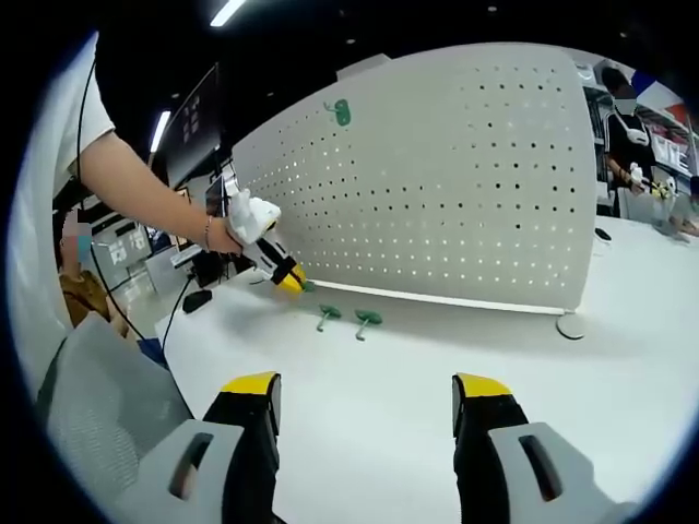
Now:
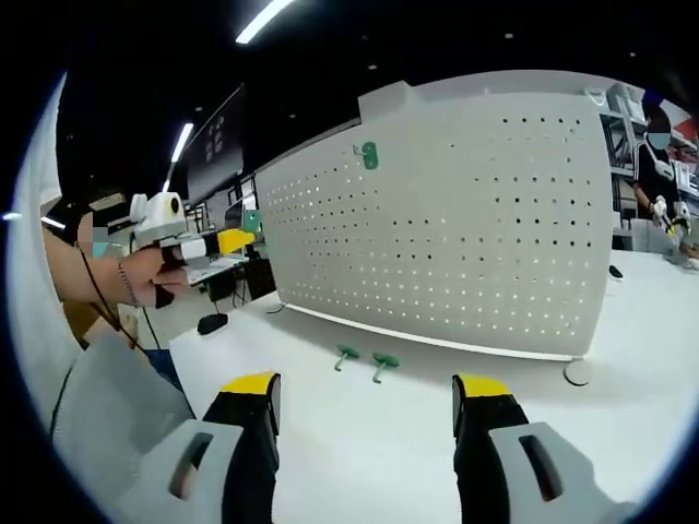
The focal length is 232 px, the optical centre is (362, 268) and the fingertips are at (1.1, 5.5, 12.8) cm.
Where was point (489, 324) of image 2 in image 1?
[474, 275]
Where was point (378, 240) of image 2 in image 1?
[355, 197]
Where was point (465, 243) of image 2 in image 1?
[443, 192]
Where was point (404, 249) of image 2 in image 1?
[381, 202]
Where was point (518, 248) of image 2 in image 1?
[499, 194]
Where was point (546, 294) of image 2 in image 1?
[532, 241]
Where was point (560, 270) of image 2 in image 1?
[545, 216]
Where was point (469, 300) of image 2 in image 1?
[451, 250]
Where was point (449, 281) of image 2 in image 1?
[429, 231]
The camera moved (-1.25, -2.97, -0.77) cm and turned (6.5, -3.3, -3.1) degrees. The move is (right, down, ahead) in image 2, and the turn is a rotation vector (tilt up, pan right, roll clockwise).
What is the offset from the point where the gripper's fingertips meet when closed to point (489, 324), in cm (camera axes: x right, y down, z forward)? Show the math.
In image 1: (474, 275)
Lens distortion: too large to triangulate
Estimated depth ~ 29.8 cm
Right of the camera ~ 18.8 cm
Down from the camera ~ 8.3 cm
From the fingertips = (right, down, depth) - fingertips = (18.8, 8.3, 29.8) - (1.1, 5.5, 12.8) = (17.7, 2.8, 17.0) cm
Would closing now pinch that exact spot? no
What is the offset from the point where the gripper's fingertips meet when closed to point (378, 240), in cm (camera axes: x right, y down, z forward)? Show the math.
In image 1: (355, 197)
Lens distortion: too large to triangulate
Estimated depth ~ 37.3 cm
Right of the camera = (x - centre x) * depth / focal length = (378 - 362) * 37.3 / 232 = 2.6 cm
Down from the camera = (y - centre y) * depth / focal length = (240 - 268) * 37.3 / 232 = -4.5 cm
From the fingertips = (right, down, depth) - fingertips = (2.6, -4.5, 37.3) - (1.1, 5.5, 12.8) = (1.5, -10.0, 24.5) cm
Would closing now pinch that exact spot? no
